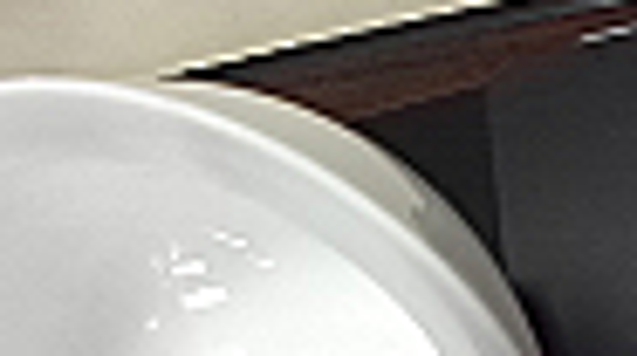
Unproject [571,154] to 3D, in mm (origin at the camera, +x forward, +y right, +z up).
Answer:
(426, 182, 18)

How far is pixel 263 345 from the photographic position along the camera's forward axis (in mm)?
180

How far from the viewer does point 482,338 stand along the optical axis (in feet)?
0.380

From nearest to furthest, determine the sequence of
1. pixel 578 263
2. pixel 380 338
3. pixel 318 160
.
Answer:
pixel 318 160, pixel 380 338, pixel 578 263

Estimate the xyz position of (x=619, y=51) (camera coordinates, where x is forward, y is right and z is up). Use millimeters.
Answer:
(426, 217, 93)

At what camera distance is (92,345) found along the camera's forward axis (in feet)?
0.627

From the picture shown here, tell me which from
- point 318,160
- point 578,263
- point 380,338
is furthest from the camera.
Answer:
point 578,263

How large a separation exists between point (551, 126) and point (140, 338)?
34.7 cm

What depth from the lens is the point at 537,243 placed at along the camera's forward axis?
42.2 cm

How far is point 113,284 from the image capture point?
187mm

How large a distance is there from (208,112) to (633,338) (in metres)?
0.350

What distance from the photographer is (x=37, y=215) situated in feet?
0.572

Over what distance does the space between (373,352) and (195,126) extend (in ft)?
0.258

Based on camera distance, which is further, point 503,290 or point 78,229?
point 78,229

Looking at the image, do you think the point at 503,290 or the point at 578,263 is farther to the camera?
the point at 578,263

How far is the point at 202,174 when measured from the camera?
141mm

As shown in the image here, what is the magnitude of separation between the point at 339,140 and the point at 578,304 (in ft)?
1.057

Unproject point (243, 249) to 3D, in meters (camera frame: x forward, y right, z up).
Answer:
(0.173, -0.020, -0.020)

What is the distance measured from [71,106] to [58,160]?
0.081 feet

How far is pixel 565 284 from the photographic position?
1.321 ft

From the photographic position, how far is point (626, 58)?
42.2cm

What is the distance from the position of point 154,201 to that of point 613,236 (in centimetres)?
33.1
